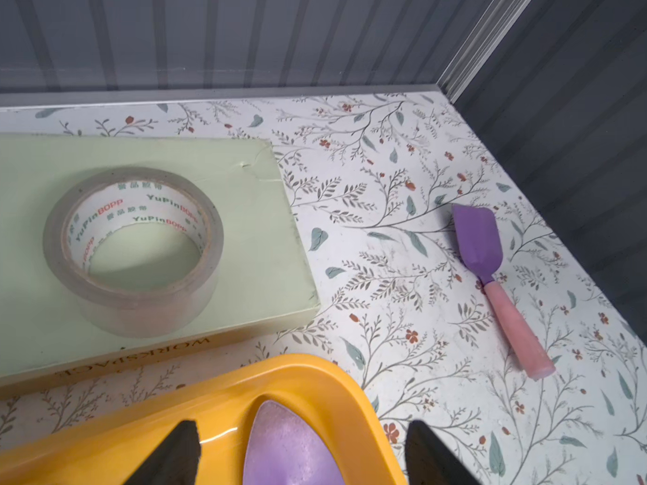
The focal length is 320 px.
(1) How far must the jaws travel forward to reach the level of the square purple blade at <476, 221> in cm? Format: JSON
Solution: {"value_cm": 31.0}
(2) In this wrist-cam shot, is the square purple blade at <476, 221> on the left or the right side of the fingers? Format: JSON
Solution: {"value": "right"}
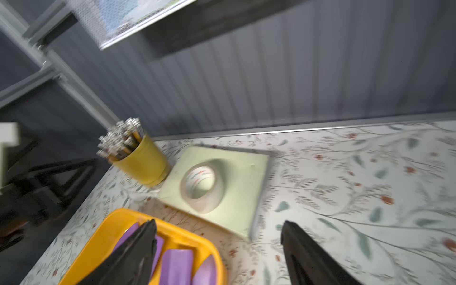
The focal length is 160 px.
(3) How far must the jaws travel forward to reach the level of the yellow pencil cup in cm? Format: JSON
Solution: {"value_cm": 29.8}
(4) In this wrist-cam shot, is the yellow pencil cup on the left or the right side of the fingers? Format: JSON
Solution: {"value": "left"}
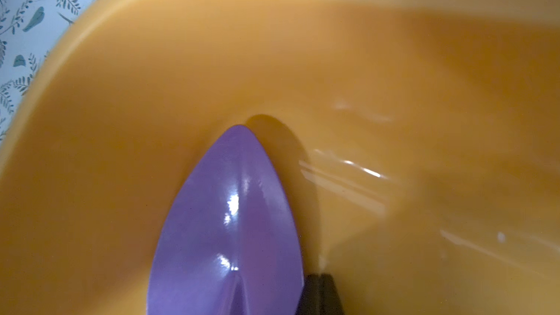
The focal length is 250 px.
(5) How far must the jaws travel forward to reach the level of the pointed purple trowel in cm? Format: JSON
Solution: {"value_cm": 0.9}
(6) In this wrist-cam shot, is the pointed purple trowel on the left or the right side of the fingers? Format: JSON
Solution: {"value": "left"}
